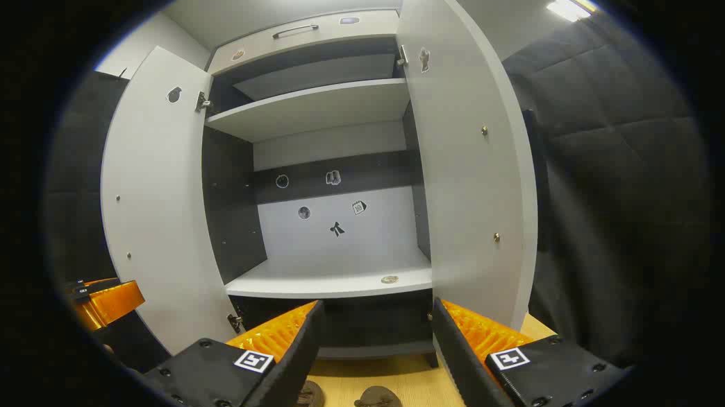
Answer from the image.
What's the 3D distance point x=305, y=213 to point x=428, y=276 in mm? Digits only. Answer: 428
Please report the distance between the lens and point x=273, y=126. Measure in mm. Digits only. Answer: 547
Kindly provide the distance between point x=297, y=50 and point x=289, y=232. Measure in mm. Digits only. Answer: 592
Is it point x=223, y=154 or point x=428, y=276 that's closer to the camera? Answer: point x=428, y=276
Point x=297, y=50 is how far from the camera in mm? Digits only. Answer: 398
